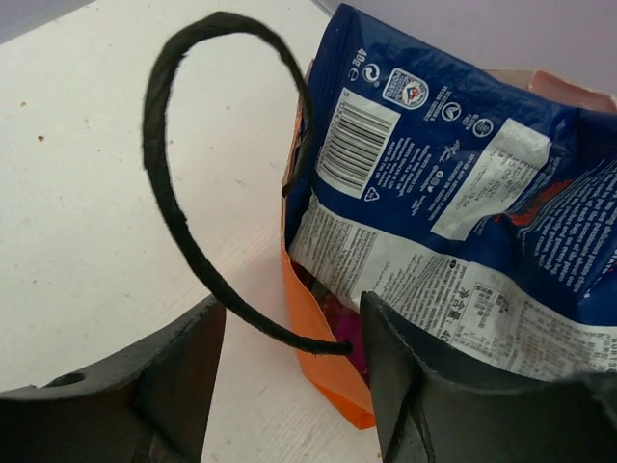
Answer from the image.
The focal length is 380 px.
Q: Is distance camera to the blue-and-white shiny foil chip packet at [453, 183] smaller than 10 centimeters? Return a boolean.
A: false
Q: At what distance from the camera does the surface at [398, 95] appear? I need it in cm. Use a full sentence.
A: The camera is separated from the surface at [398, 95] by 15.3 centimeters.
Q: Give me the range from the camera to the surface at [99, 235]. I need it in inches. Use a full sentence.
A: The surface at [99, 235] lies at roughly 13.5 inches from the camera.
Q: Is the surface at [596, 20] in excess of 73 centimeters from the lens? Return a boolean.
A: false
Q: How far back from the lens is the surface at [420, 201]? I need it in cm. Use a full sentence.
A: From the viewpoint of this photo, the surface at [420, 201] is 16.6 centimeters away.
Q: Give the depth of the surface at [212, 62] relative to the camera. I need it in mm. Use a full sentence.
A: From the viewpoint of this photo, the surface at [212, 62] is 435 millimeters away.
